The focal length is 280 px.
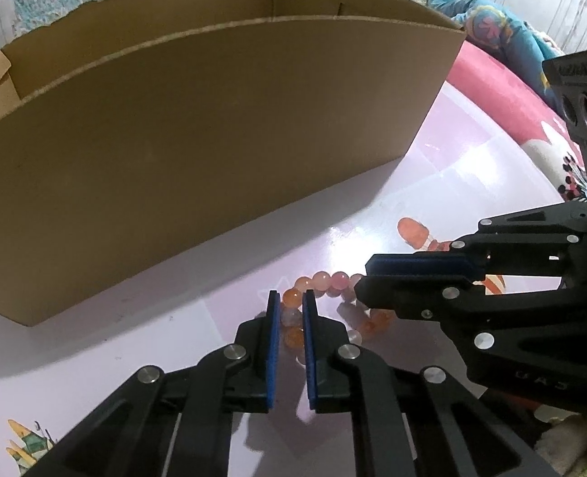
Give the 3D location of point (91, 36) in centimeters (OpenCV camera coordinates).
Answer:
(-18.2, -18.1, 14.9)

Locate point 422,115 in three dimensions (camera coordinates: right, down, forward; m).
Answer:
(0.089, -0.084, 0.164)

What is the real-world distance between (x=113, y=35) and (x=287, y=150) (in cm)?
22.1

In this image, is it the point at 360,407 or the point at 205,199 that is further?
the point at 205,199

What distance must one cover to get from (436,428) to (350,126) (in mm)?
134

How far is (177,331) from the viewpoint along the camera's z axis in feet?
0.403

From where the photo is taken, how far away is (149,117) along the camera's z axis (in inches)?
2.75

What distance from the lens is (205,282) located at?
137 mm

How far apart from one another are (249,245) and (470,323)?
11.4cm

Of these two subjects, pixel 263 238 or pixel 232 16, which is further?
pixel 232 16

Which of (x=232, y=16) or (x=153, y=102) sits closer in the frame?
(x=153, y=102)

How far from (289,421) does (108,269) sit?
0.114 metres

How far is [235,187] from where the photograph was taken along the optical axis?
12.5cm

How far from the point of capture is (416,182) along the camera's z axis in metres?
0.189

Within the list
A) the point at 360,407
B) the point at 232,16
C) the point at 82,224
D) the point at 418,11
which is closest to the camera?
the point at 360,407

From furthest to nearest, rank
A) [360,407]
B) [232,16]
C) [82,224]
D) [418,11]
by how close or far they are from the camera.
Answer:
1. [232,16]
2. [418,11]
3. [82,224]
4. [360,407]

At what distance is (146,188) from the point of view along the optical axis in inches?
3.69

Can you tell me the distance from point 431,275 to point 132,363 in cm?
14.3

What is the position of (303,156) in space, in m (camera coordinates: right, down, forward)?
(0.005, -0.041, 0.134)

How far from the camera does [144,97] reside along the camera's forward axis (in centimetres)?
6.3

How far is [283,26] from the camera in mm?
65

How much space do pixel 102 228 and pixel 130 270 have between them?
0.040 m

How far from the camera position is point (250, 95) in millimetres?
85
